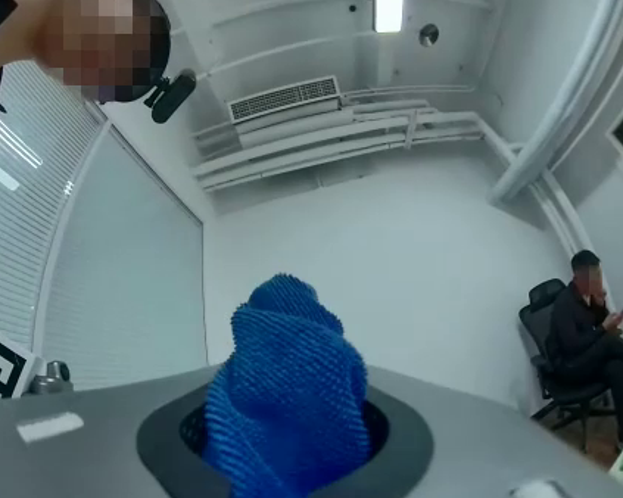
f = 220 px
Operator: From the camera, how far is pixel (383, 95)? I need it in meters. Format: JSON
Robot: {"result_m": 1.84}
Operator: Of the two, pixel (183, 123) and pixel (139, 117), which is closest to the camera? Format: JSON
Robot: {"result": "pixel (139, 117)"}
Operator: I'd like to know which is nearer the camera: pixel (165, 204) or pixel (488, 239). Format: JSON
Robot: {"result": "pixel (165, 204)"}
